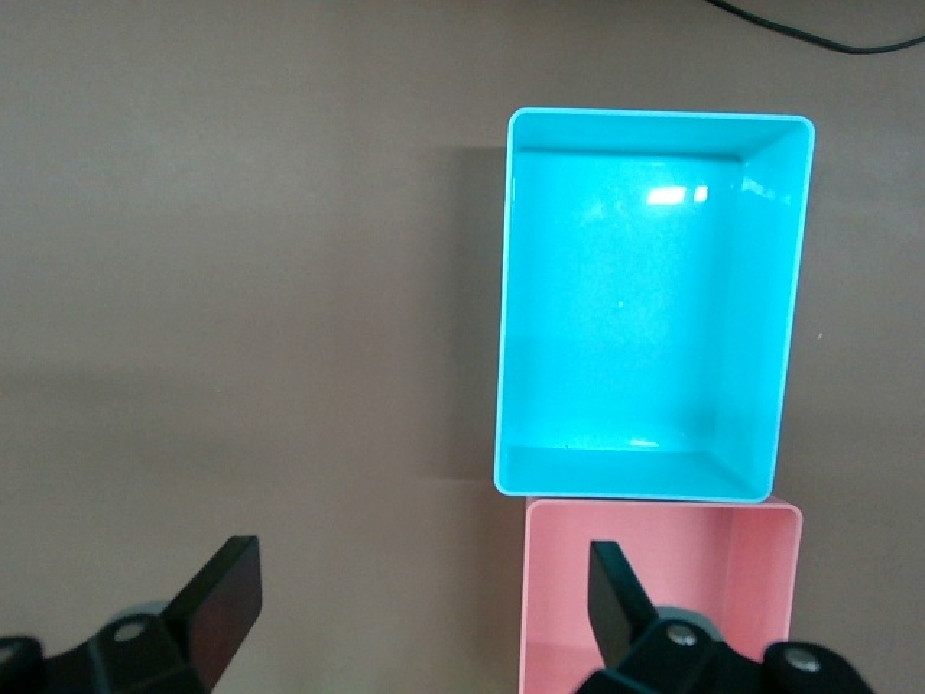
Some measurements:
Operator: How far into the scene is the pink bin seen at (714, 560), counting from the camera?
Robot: about 59.5cm
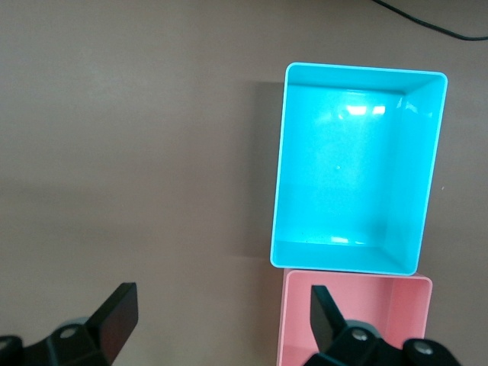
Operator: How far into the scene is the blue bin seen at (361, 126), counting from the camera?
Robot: about 54.7cm
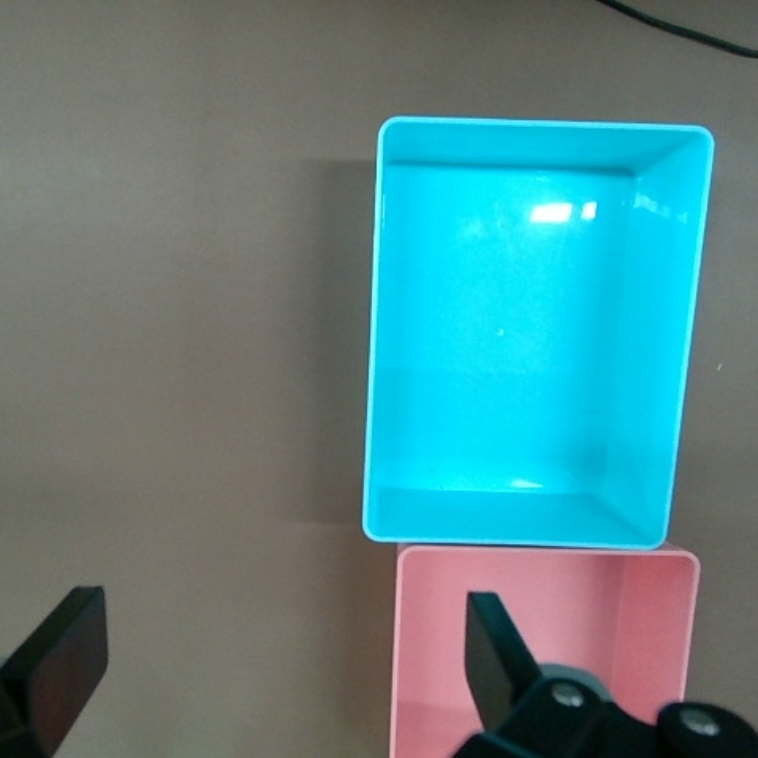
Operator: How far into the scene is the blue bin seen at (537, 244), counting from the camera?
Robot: about 54.8cm
